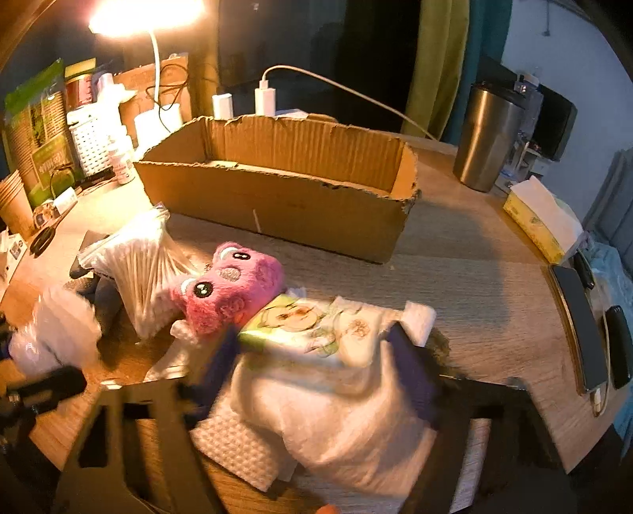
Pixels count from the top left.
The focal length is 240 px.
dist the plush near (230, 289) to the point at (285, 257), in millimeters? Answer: 70 mm
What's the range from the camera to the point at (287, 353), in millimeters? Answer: 102 mm
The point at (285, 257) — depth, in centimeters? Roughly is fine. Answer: 19 cm
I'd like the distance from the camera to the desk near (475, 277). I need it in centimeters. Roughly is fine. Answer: 19 cm
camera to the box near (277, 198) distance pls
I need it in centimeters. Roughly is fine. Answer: 17 cm
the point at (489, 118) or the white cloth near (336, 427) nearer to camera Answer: The white cloth near (336, 427)
